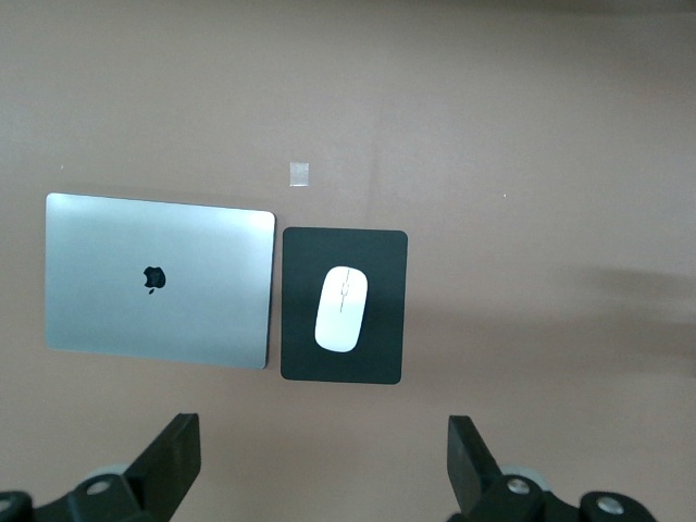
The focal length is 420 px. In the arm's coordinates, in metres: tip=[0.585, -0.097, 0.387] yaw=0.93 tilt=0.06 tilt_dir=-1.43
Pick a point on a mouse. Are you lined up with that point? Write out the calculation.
Mouse: at (344, 290)
Spot straight below the gripper: (357, 273)
Error right in the image ≈ -0.017 m
Error up in the image ≈ -0.022 m
Image right, in the arm's axes = (cos(yaw), sin(yaw)) = (cos(0.93), sin(0.93)) = (0.598, 0.802)
Image up, in the arm's axes = (-sin(yaw), cos(yaw)) = (-0.802, 0.598)
Move = error right * image right + error up * image up = -0.017 * (0.598, 0.802) + (-0.022) * (-0.802, 0.598) = (0.007, -0.027) m
New position = tip + move = (0.585, -0.097) + (0.007, -0.027) = (0.592, -0.124) m
Length of the move = sqrt(0.007^2 + (-0.027)^2) = 0.028 m
Lined up (within 0.02 m)? 0.028 >= 0.02, so no
